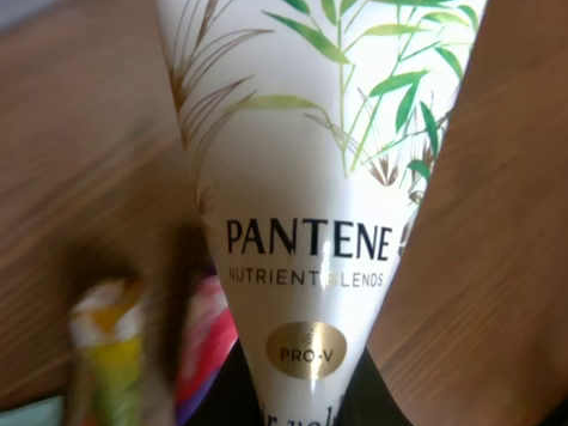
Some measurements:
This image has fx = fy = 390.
What's the camera depth reading for point [550, 283]?
1. 16.9 inches
2. 11.4 inches
Answer:
1
How much more depth does point [506, 352] have than point [353, 251]?
1. 14.0 inches
2. 7.8 inches
Answer:
1
Is it the case that point [474, 408] is closer to the camera than point [104, 371]?
1. No
2. Yes
Answer:
1
Which one is less deep in the scene, point [432, 34] or point [551, 373]?
1. point [432, 34]
2. point [551, 373]
Answer:
1
Kindly provide the distance between point [353, 251] and point [551, 373].
1. 35.7 inches
2. 20.3 inches
3. 62.7 inches
Answer:
2
